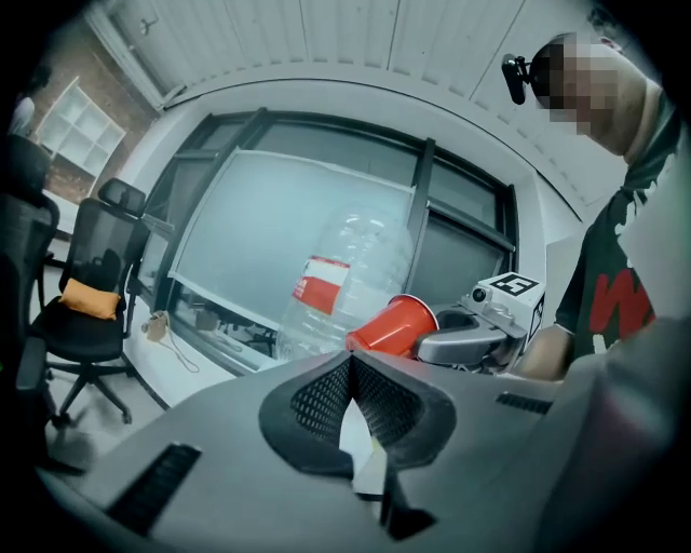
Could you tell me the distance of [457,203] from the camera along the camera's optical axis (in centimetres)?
119.9

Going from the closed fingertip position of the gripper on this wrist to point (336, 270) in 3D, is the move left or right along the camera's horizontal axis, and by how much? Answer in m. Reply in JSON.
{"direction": "left", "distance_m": 0.027}

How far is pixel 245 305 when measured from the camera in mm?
968

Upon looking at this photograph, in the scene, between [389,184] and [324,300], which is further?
[389,184]

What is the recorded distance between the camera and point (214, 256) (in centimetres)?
100.8

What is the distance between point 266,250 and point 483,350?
45.00 inches

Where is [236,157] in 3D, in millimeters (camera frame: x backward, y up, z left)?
(-1142, 1076, 1012)

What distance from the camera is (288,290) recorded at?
0.98m

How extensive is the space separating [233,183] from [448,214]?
1.67 metres

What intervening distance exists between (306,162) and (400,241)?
120.8 cm

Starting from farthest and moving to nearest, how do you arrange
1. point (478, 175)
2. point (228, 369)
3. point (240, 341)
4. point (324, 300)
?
point (478, 175) > point (240, 341) > point (228, 369) > point (324, 300)

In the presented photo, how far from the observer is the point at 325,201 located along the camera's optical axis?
1070mm

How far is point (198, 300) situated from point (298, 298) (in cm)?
136.0

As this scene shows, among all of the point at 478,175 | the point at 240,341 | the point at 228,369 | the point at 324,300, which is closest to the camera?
the point at 324,300

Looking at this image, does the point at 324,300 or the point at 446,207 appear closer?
the point at 324,300

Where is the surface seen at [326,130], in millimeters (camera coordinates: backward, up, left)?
(-1278, 1400, 197)

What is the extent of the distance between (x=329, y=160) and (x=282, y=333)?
141.0cm

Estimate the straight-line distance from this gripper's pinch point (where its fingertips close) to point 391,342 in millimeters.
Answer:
42

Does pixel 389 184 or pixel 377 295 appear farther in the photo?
pixel 389 184

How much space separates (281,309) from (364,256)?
835 millimetres

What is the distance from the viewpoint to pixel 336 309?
0.928ft

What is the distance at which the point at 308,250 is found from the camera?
1020 mm

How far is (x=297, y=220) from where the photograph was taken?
1.05 m

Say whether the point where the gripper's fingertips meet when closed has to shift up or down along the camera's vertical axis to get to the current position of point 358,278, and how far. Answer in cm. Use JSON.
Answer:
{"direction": "up", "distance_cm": 4.5}

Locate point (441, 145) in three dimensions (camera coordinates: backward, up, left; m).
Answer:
(-1.091, 1.129, -0.826)

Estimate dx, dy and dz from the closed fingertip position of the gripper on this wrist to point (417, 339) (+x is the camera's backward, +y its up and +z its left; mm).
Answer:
(-25, -7, -56)

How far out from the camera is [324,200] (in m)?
1.07
